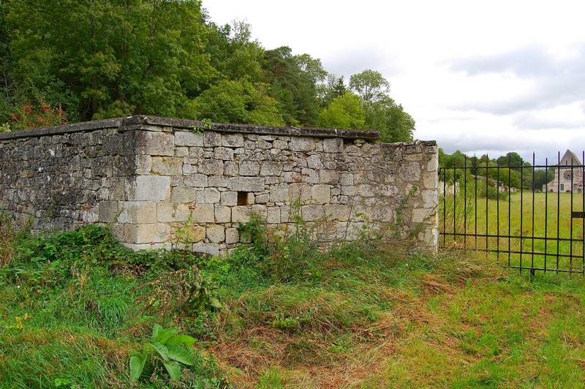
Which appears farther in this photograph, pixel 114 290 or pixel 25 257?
pixel 25 257

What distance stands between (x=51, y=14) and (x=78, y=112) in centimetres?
367

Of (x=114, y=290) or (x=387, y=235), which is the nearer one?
(x=114, y=290)

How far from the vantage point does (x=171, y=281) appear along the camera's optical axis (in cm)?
491

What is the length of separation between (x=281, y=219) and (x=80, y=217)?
2892mm

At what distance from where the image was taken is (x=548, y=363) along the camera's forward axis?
4.25 metres

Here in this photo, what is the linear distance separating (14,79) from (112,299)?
657 inches

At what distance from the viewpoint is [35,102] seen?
616 inches

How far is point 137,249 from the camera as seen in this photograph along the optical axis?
6.00 metres

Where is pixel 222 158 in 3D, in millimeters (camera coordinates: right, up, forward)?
(-988, 512, 6637)

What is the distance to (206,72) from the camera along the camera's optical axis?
2255 centimetres

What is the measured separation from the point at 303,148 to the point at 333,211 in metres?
1.13

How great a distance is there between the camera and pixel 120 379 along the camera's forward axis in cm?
333

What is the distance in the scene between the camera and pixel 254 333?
4520 millimetres

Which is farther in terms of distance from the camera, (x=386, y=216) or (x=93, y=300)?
(x=386, y=216)

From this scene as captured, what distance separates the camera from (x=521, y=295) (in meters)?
6.19

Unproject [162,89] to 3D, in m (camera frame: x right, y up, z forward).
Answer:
(-5.11, 4.13, 18.47)

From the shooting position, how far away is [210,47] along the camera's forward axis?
28.9 meters

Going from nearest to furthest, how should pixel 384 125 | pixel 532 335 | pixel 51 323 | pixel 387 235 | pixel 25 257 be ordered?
pixel 51 323
pixel 532 335
pixel 25 257
pixel 387 235
pixel 384 125

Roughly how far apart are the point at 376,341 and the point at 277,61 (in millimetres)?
36836

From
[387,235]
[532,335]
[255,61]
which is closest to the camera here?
[532,335]

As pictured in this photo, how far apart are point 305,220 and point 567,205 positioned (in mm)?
19400

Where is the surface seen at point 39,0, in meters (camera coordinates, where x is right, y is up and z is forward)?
(-9.15, 7.03, 16.98)
